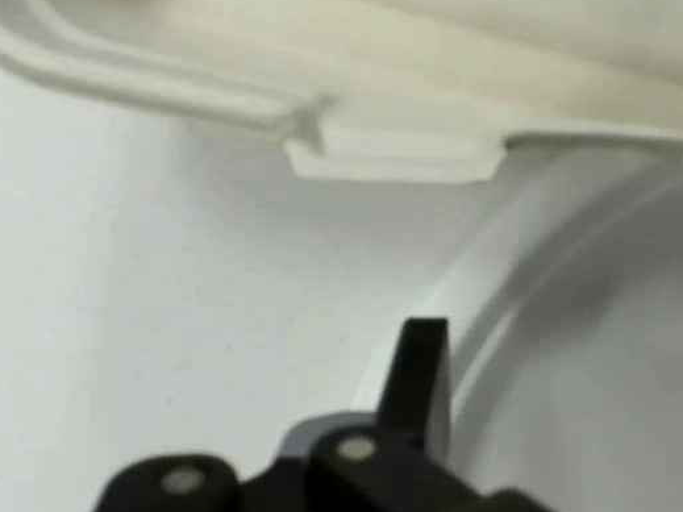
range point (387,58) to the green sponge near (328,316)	Not in frame
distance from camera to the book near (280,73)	Can't see any book
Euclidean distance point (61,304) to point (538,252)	3.8 inches
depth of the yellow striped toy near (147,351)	Not in frame
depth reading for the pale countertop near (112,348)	8.1 inches
